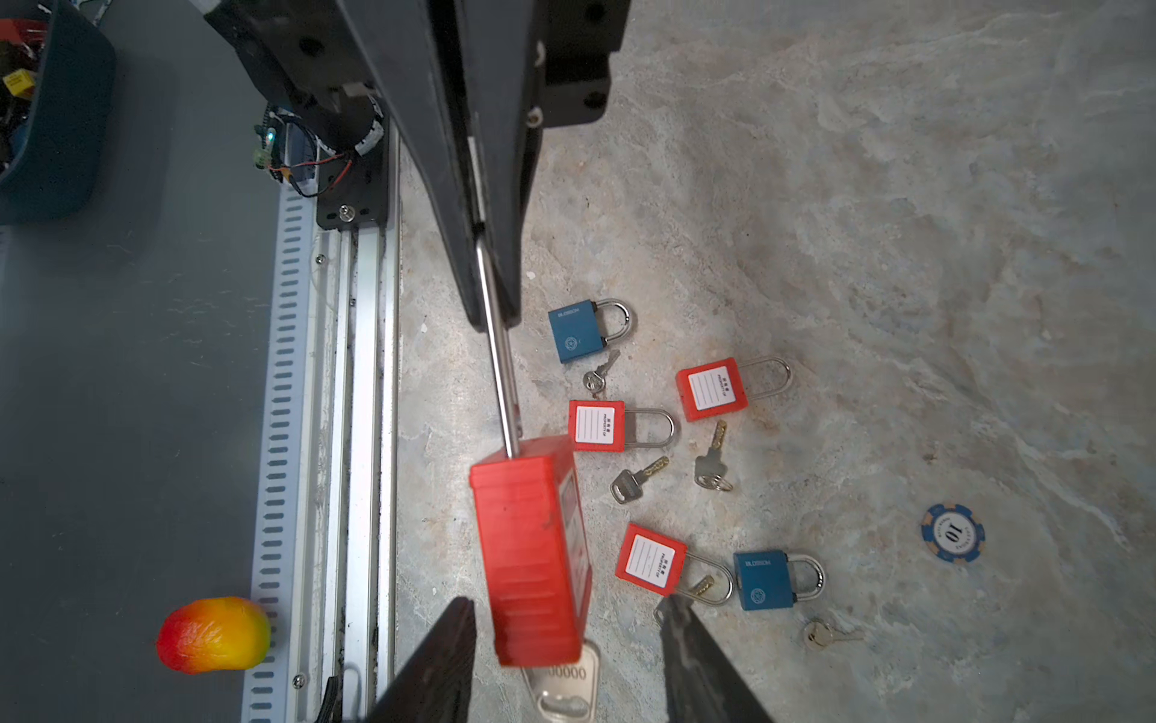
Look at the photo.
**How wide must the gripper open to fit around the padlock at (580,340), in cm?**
Around 4.3 cm across.

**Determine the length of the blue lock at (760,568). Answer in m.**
Around 0.065 m long.

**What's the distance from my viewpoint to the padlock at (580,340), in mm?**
Approximately 346 mm.

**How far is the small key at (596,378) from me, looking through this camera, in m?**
That's 0.353 m.

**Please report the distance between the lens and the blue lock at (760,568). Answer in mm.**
It's 301 mm away.

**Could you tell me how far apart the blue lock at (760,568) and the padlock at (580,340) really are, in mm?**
Somewhere around 214 mm.

